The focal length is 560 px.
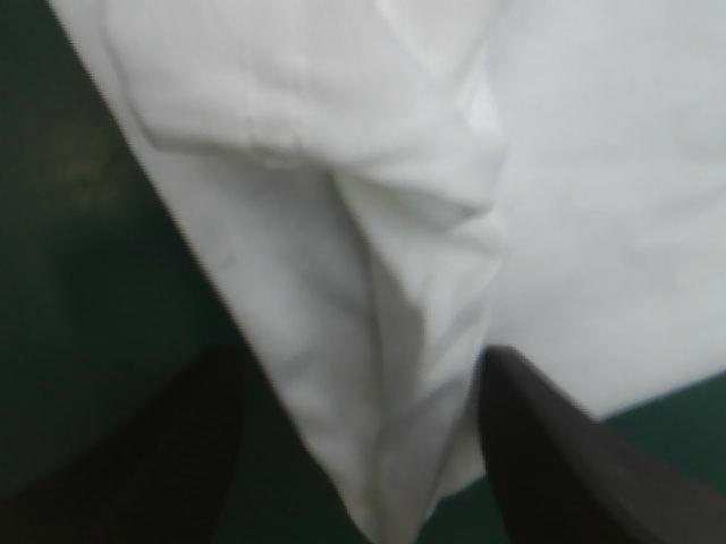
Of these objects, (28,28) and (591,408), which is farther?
(591,408)

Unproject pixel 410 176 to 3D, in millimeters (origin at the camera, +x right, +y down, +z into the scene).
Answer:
(7, -9, 78)

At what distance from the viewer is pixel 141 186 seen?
103mm

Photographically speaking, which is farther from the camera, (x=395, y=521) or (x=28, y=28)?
(x=395, y=521)

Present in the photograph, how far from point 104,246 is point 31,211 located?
1.4 cm

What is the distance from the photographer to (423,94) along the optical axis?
7.5 cm

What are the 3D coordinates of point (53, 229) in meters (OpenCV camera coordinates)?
(-0.056, -0.003, 0.105)

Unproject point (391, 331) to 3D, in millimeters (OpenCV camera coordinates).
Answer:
(6, 17, 108)

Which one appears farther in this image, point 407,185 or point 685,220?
point 685,220

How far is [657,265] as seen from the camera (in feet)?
0.374

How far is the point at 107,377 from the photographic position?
11.7 cm

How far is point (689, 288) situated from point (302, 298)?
0.260ft

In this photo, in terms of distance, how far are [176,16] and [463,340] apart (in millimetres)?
74

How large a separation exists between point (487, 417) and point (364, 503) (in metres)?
0.036

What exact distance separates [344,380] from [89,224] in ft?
0.193

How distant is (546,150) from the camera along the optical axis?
0.336ft

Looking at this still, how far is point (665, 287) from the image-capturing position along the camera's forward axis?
116 millimetres

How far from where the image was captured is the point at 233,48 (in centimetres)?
7.1

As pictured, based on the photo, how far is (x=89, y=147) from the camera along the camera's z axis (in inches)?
3.93

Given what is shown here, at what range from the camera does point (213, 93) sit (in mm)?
73

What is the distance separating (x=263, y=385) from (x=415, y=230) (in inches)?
2.00
